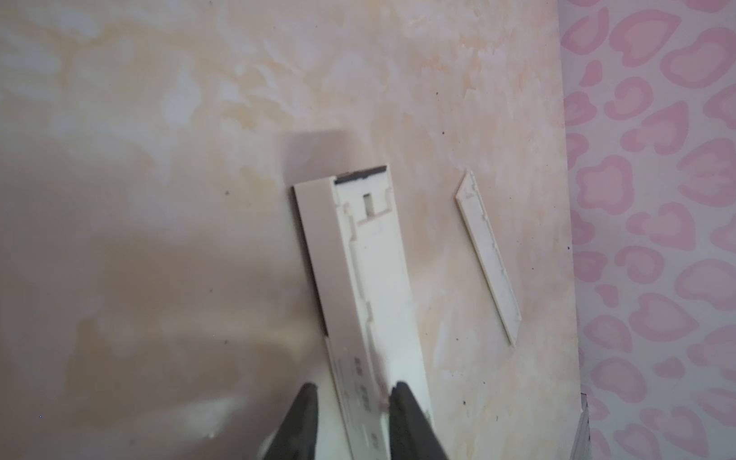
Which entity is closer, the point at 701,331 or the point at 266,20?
the point at 266,20

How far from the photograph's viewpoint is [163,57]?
0.242ft

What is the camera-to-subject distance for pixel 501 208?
26.0 centimetres

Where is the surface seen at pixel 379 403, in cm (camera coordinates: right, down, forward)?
(0.3, 5.3, 9.9)

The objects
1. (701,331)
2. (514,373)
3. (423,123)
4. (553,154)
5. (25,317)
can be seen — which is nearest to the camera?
(25,317)

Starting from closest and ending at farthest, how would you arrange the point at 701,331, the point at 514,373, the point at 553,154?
the point at 514,373
the point at 553,154
the point at 701,331

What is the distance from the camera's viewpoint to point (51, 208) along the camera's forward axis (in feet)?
0.190

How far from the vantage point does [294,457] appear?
0.211ft

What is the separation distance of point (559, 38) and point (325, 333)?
64.8cm

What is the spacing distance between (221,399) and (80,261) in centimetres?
4.8

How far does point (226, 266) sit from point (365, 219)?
43mm

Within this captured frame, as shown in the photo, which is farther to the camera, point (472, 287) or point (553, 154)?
point (553, 154)

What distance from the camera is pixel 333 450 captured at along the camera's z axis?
111 millimetres

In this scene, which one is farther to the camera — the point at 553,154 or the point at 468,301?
the point at 553,154

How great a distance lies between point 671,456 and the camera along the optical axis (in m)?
0.519

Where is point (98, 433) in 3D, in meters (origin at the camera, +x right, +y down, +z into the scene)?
(-0.058, 0.041, 0.063)

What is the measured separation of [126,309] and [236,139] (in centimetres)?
5.0

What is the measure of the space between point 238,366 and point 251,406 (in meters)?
0.013

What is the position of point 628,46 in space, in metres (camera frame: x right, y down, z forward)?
(0.403, -0.267, 0.488)

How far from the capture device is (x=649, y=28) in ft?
1.548

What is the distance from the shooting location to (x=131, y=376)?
6.7 cm

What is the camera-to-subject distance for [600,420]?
571 mm

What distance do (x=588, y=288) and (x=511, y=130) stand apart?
414 millimetres
